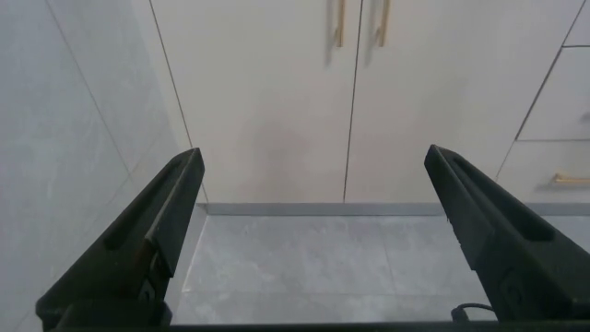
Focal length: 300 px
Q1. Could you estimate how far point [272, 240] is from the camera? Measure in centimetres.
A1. The depth is 91.9 centimetres.

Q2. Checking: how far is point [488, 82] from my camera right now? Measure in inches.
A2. It's roughly 25.4 inches from the lens.

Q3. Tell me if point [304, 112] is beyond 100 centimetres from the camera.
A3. no

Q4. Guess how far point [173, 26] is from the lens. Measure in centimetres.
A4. About 59.4 centimetres from the camera.

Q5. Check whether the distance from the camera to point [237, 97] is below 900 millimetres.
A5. yes

